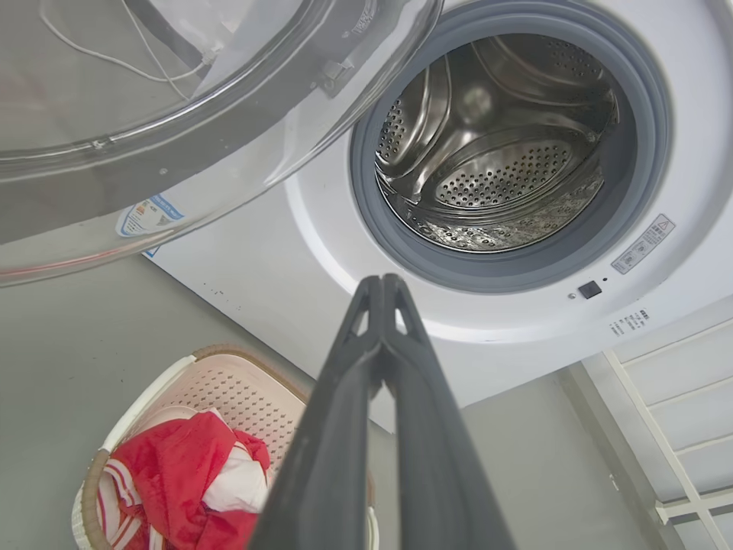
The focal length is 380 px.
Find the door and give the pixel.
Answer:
(131,115)

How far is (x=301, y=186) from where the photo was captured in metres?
0.476

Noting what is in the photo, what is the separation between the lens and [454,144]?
2.494 feet

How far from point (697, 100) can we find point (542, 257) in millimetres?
234

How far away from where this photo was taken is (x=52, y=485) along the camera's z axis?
1.365ft

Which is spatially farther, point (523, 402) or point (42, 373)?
point (523, 402)

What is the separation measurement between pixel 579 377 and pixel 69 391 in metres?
1.901

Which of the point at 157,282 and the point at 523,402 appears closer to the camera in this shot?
the point at 157,282

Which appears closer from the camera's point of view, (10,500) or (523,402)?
(10,500)

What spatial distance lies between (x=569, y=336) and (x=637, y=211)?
18.8 cm

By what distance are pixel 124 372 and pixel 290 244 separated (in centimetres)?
28.4

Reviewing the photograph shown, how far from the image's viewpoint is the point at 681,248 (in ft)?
1.329

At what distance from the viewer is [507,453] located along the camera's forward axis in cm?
104.3

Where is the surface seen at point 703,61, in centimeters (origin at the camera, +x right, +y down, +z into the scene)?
(30.8, -19.5, 30.2)

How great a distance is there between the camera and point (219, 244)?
0.544 meters

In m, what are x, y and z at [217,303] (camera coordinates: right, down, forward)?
(-0.241, 0.046, 0.626)

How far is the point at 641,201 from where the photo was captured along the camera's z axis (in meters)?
0.392

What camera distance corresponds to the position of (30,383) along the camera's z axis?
449mm
